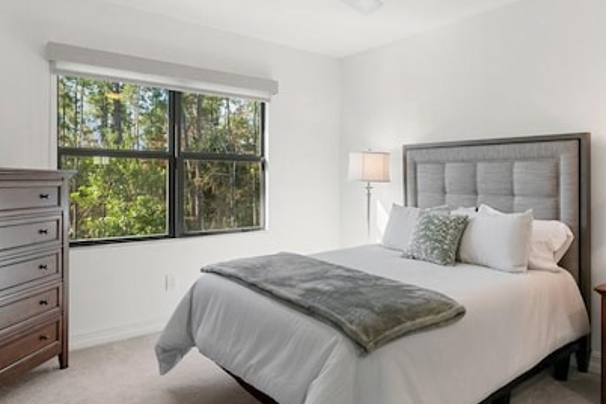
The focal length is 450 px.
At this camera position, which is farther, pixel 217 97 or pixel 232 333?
pixel 217 97

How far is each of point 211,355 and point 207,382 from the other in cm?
51

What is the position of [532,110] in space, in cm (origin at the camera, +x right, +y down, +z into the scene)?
(170, -67, 320)

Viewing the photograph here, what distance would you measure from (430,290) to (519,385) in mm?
837

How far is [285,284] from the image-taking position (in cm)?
232

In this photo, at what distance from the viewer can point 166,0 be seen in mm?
3418

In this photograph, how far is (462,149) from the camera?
355 cm

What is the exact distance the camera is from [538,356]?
2414mm

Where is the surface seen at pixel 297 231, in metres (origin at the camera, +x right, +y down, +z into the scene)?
(-0.04, 0.29, 4.70)

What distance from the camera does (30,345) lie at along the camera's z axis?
2840mm

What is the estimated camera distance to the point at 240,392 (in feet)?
9.05

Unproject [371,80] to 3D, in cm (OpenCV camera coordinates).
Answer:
(72, -126, 456)

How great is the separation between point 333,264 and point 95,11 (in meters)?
2.59

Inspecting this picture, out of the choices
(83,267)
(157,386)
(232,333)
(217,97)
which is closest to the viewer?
(232,333)

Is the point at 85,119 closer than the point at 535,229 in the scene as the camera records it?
No

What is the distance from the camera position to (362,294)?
6.85 feet

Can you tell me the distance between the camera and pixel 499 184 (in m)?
3.29

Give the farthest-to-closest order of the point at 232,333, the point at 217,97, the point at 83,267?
the point at 217,97 → the point at 83,267 → the point at 232,333

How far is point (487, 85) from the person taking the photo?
11.4 feet

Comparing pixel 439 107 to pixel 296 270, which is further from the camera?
pixel 439 107

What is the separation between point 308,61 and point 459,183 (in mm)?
2104

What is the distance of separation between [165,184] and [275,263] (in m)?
1.64

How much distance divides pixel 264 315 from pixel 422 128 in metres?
2.56
